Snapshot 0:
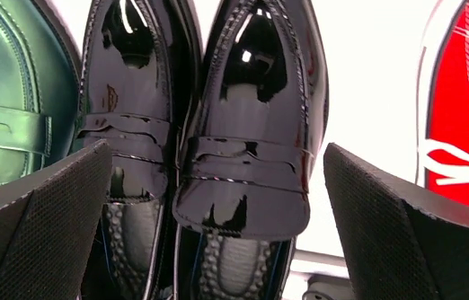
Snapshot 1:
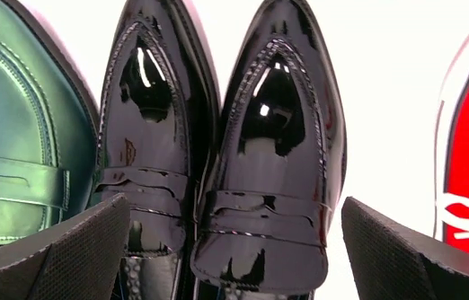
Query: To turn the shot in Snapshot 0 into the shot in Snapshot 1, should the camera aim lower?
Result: No
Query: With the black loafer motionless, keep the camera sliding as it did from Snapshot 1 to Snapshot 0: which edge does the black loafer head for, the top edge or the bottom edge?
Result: The top edge
